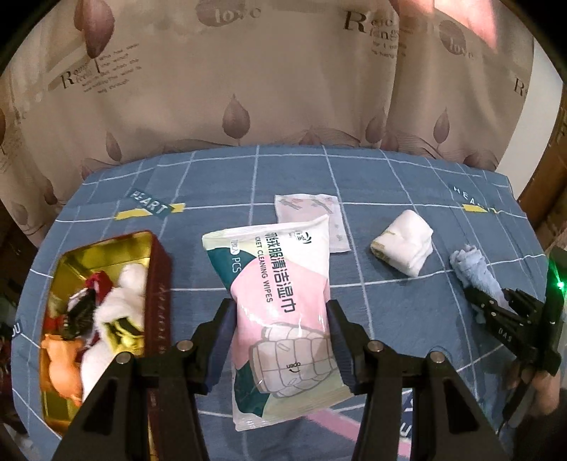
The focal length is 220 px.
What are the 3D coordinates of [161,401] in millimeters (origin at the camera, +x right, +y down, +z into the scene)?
(-35, 47, 45)

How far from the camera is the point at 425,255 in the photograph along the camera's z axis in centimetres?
21.4

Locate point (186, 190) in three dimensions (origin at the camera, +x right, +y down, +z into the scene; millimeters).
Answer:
(-147, -85, 314)

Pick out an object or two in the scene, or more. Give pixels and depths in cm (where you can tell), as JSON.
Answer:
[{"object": "flat patterned sachet", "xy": [312, 216]}, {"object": "red-and-gold tin", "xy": [160, 284], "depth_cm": 19.2}, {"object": "leaf-print curtain", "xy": [248, 89], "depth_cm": 30.1}, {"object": "folded white cloth", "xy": [404, 248], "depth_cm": 21.4}]

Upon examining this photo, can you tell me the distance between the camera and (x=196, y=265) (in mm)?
235

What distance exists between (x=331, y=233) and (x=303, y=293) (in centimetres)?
15.6

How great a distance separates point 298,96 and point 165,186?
0.908ft

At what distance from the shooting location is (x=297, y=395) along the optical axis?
0.093m

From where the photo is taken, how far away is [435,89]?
0.259 metres

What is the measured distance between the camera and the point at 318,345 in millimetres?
99

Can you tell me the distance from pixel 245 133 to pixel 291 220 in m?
0.230

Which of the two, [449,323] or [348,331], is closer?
[348,331]

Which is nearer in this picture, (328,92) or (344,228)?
(344,228)

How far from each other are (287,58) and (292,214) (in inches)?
10.36

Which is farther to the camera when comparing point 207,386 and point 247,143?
point 247,143

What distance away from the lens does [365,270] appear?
23.0 centimetres

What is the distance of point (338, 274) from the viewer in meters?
0.229

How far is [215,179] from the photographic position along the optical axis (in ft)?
1.073
